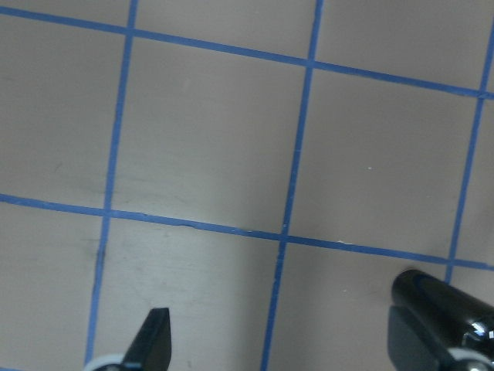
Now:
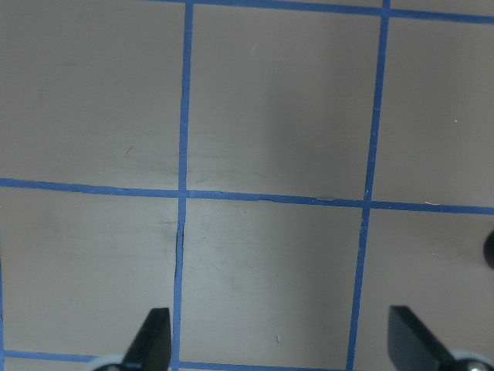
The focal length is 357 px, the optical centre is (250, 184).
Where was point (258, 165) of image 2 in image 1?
[182, 191]
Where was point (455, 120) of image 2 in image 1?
[370, 167]
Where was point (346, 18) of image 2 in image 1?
[274, 64]
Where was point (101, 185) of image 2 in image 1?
[28, 197]
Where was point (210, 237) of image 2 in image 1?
[130, 257]
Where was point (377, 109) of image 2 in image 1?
[298, 150]
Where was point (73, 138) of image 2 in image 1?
[5, 150]
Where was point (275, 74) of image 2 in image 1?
[205, 108]
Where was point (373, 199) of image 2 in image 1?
[290, 233]
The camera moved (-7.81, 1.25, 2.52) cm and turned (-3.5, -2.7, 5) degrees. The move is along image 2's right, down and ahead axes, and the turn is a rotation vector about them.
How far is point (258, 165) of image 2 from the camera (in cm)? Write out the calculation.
Match in image 1: (182, 191)
Lens distortion: small
Corrected for the turn = (182, 191) rotated by (3.5, 2.7, -5) degrees = (199, 174)
Parallax in x = 199 - 258 = -59 px
Pixels from centre = 199 - 250 = -51 px
Depth = (focal length × move right - pixels from centre × move ahead) / parallax = (357 × (-7.81) - (-51) × 2.52) / (-59) = (-2788.17 - (-128.52)) / (-59) = -2659.65 / (-59) = 45.1 cm
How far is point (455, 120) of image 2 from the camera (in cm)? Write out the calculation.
Match in image 1: (370, 167)
Lens distortion: small
Corrected for the turn = (370, 167) rotated by (3.5, 2.7, -5) degrees = (387, 133)
Parallax in x = 387 - 455 = -68 px
Pixels from centre = 387 - 250 = 137 px
Depth = (focal length × move right - pixels from centre × move ahead) / parallax = (357 × (-7.81) - 137 × 2.52) / (-68) = (-2788.17 - 345.24) / (-68) = -3133.41 / (-68) = 46.1 cm
